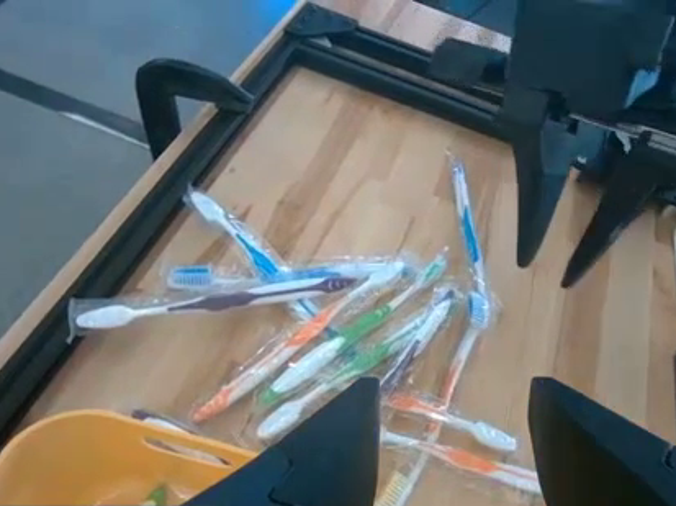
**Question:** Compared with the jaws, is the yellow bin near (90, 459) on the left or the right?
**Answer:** left

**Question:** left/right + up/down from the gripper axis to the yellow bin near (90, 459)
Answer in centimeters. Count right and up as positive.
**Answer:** -18.6, -12.2

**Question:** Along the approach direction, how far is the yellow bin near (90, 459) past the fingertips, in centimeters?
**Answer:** 13.9

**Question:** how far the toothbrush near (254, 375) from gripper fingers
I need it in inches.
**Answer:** 10.7

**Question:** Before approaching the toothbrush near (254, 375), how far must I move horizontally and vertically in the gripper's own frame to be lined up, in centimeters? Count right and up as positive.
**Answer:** -11.8, -11.3

